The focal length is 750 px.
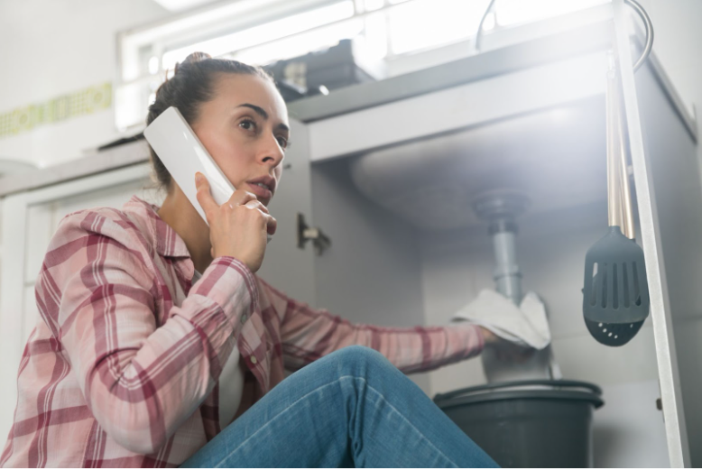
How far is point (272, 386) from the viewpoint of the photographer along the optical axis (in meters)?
1.14

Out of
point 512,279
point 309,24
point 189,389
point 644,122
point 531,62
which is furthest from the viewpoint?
point 309,24

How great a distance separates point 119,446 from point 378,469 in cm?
29

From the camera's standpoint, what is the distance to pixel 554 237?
180cm

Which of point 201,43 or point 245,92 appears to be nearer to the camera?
point 245,92

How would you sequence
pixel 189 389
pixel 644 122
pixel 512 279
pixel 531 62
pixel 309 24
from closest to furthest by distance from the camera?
pixel 189 389 < pixel 644 122 < pixel 531 62 < pixel 512 279 < pixel 309 24

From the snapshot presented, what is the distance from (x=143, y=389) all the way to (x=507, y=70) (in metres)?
0.88

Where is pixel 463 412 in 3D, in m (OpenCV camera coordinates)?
(0.21, 0.32, 1.38)

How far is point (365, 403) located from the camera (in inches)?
34.3

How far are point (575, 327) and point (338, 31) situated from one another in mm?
1287

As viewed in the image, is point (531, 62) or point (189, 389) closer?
point (189, 389)

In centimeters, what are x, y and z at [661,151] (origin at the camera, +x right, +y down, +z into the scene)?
(50, -13, 121)

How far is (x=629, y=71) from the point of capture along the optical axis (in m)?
0.75

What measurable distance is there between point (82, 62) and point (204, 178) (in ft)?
6.69

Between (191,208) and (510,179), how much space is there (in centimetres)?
72

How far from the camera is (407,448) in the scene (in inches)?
33.7

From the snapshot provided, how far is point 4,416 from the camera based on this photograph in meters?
1.32

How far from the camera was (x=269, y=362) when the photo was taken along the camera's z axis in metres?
1.12

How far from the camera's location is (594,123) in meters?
1.34

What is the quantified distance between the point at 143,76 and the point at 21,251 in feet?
4.87

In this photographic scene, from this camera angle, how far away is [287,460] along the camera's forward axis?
862 mm

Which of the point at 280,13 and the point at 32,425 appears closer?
the point at 32,425

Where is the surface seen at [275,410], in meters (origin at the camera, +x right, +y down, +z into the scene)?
(-0.09, 0.20, 0.86)
